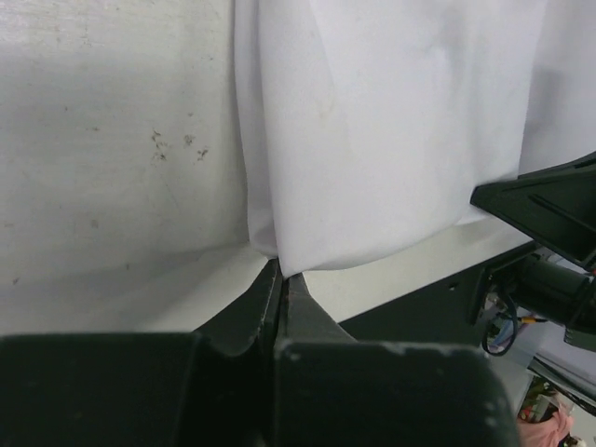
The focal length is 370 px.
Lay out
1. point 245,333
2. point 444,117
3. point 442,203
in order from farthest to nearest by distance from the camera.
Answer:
point 442,203, point 444,117, point 245,333

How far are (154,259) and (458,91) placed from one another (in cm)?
18.8

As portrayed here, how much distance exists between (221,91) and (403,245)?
5.12 inches

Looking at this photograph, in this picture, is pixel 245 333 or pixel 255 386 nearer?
pixel 255 386

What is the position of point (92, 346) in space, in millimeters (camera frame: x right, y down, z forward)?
(-18, 11, 33)

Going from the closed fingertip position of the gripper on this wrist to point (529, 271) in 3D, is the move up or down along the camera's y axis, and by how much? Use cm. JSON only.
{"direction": "down", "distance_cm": 3.3}

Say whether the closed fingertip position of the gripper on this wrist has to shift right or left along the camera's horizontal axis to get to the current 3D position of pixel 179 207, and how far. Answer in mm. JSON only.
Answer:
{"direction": "left", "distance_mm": 41}

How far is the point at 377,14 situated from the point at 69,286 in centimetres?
16.9

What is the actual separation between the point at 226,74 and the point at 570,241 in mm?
244

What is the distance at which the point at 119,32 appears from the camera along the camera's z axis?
11.2 centimetres

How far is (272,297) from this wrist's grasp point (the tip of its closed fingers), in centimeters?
4.7

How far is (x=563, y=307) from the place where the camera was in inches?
15.12

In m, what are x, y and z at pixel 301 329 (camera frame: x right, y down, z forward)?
(0.001, 0.022, 0.081)

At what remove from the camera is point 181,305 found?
162mm

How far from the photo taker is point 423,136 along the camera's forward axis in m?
0.20

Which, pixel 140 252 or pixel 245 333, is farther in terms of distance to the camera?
pixel 140 252

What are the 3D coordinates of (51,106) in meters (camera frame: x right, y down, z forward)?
(-0.073, -0.036, 0.108)

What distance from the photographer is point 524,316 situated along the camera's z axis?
18.18 inches

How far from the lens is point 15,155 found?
107mm

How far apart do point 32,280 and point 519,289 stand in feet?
1.49

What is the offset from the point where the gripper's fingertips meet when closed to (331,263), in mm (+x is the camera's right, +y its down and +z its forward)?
(21, -1, 15)

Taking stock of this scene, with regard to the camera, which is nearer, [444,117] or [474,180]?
[444,117]

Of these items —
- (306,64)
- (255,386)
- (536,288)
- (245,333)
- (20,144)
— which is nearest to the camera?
(255,386)

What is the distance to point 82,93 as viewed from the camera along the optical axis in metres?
0.11

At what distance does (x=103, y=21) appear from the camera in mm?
109

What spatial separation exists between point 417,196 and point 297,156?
0.319ft

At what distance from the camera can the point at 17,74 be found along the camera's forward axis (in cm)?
10.1
